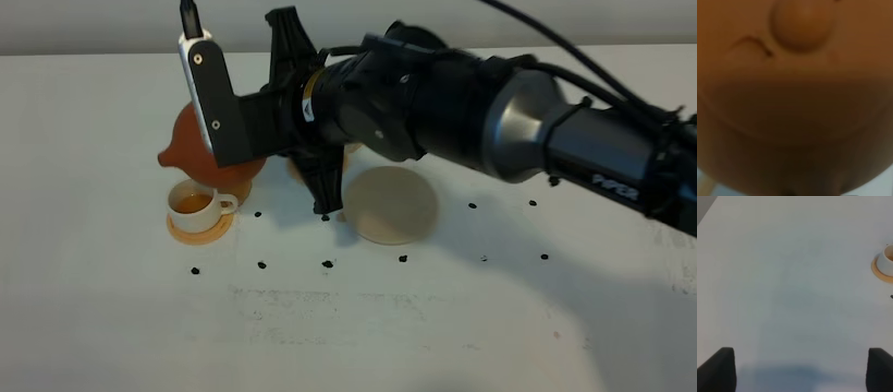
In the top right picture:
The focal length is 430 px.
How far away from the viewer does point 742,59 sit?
0.113 metres

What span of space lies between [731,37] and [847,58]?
31 mm

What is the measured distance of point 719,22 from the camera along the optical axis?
114 millimetres

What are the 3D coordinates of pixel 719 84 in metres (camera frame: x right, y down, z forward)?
(-0.020, -0.004, 0.113)

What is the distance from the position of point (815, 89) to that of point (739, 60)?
21mm

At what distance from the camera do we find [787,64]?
11.2 centimetres

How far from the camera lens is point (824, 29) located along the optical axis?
0.371ft

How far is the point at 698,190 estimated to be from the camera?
283mm

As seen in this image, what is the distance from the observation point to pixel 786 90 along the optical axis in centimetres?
11.2

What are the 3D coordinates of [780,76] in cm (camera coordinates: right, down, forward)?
(-0.4, -0.6, 11.2)

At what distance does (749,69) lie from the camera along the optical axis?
112 millimetres

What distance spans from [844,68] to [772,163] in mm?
32

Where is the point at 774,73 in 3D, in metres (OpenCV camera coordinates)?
(-0.005, -0.007, 0.112)

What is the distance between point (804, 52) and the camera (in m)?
0.113

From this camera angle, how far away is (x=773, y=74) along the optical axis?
0.112m

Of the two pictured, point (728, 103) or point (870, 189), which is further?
point (870, 189)

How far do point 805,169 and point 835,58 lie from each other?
3.1 cm

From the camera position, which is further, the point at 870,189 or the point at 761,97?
the point at 870,189

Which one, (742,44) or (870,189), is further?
(870,189)
